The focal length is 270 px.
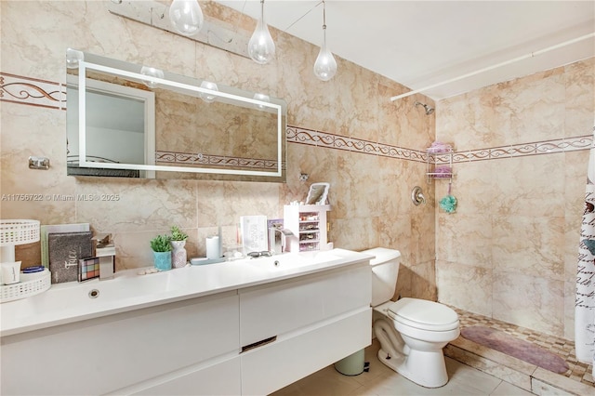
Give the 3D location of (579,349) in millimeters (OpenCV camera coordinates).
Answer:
(1849, 990, 1775)

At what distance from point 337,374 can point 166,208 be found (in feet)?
5.07

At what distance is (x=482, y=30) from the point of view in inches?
70.7

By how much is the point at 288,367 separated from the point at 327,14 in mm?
1953

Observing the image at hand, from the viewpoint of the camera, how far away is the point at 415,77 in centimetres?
248

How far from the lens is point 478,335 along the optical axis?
7.45 feet

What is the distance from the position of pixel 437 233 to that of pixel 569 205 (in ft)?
3.54

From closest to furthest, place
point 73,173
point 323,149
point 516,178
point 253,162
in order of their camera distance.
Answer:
point 73,173, point 253,162, point 323,149, point 516,178

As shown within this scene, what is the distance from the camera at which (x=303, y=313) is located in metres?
1.30

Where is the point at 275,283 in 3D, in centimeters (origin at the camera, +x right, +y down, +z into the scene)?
(-10, 38, 121)

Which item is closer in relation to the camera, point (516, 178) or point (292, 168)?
point (292, 168)

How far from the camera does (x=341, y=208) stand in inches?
83.1

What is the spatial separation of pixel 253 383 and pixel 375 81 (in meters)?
2.35

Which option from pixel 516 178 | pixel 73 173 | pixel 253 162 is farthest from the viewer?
pixel 516 178

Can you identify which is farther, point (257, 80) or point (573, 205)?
point (573, 205)

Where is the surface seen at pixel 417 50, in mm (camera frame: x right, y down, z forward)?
(909, -1112, 2045)

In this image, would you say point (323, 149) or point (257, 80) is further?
point (323, 149)

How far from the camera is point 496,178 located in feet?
8.41

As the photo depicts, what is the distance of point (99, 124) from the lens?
1.21 metres

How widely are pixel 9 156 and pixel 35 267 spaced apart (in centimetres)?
45

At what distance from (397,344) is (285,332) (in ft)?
3.82

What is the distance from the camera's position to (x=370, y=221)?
7.59ft

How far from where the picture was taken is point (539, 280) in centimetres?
232
